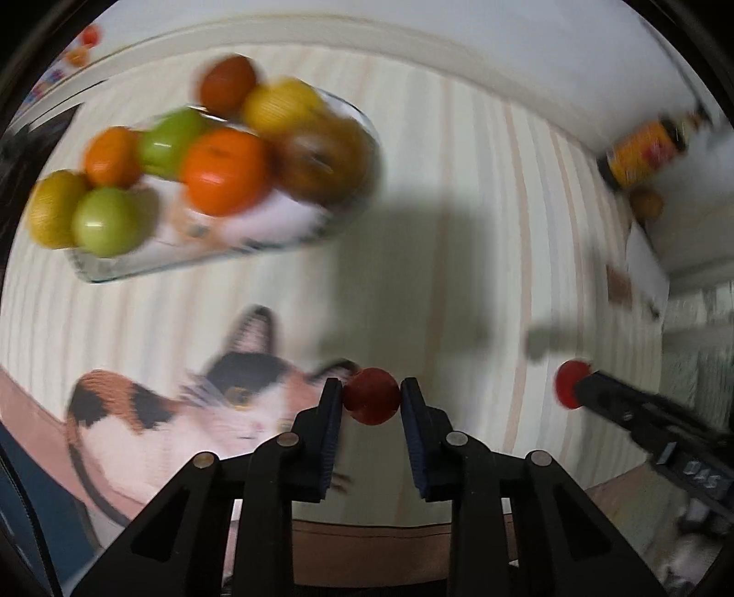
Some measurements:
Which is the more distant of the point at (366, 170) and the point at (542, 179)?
point at (542, 179)
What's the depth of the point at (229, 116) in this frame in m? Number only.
0.160
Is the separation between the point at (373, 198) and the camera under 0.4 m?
Yes
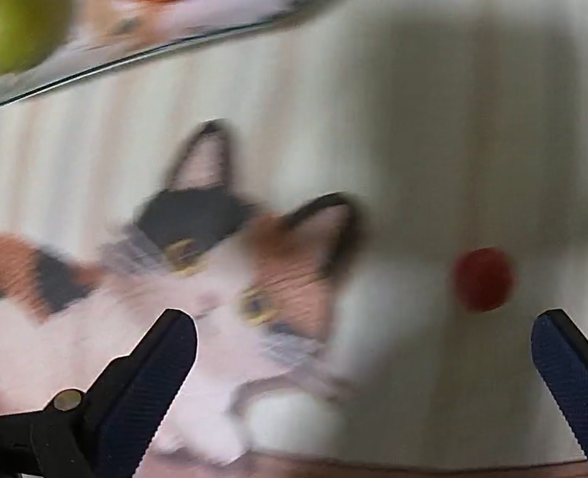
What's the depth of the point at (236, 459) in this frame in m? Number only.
0.185
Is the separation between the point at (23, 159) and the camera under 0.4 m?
Yes
